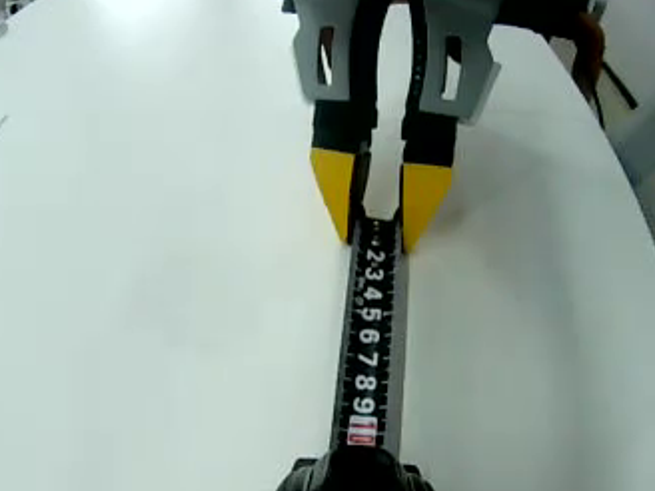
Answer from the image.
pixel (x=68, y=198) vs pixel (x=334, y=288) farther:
pixel (x=68, y=198)
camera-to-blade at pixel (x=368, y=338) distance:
173 millimeters
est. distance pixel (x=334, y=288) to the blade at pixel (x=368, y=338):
32 millimeters
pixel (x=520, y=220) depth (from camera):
220 millimeters
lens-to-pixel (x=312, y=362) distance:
173 millimeters
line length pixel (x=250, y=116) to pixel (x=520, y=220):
189 millimeters
